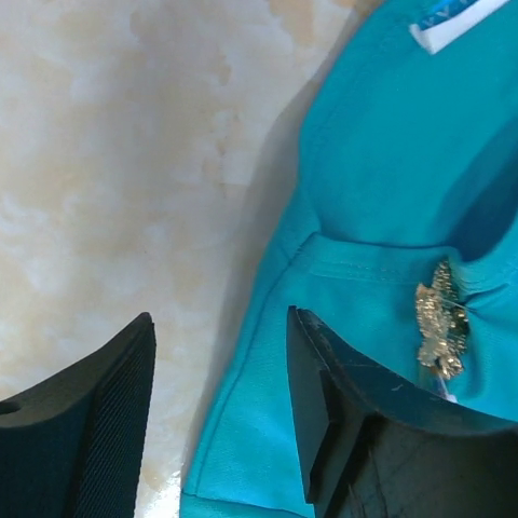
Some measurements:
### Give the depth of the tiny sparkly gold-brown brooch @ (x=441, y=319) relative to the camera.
17.3 cm

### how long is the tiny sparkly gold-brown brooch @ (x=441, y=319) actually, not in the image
4.4 cm

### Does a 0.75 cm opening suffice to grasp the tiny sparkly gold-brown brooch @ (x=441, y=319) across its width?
no

